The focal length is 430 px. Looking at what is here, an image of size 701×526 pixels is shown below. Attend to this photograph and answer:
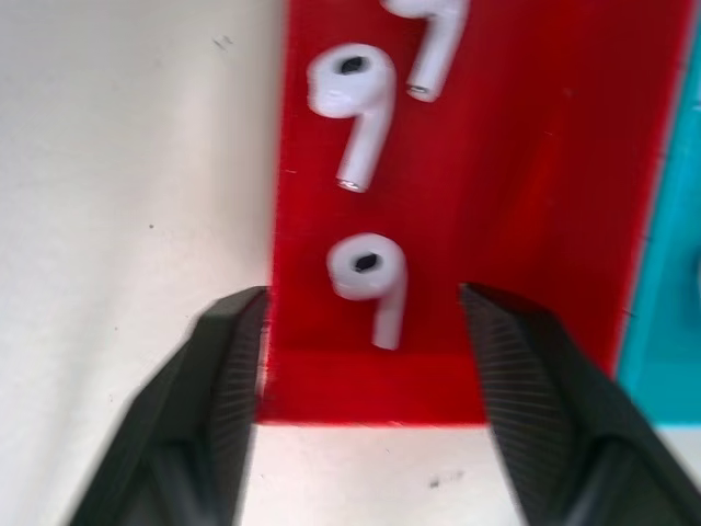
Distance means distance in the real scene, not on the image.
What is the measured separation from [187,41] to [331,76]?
0.132ft

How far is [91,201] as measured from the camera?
119 mm

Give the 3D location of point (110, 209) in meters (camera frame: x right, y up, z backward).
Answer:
(-0.066, 0.015, -0.120)

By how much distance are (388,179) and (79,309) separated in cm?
9.8

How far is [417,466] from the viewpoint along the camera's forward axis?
5.52 inches

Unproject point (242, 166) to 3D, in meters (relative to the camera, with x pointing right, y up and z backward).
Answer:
(-0.028, 0.027, -0.120)

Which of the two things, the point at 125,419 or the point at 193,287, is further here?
the point at 193,287

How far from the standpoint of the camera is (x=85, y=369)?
0.129 m

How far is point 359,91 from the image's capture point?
0.349 feet

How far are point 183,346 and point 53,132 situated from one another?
0.270 feet

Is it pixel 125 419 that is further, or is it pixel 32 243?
pixel 32 243

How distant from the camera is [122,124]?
0.380 ft

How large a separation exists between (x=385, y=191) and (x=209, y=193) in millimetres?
50

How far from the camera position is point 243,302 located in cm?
9.2

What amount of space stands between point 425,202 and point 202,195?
0.209 feet

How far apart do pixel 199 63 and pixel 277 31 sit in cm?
2.2

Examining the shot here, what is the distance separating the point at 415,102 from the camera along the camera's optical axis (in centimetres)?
11.9

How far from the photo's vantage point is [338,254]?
117mm

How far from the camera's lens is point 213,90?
116 mm

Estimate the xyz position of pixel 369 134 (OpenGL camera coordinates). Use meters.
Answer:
(0.007, 0.034, -0.114)

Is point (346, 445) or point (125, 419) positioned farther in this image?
point (346, 445)
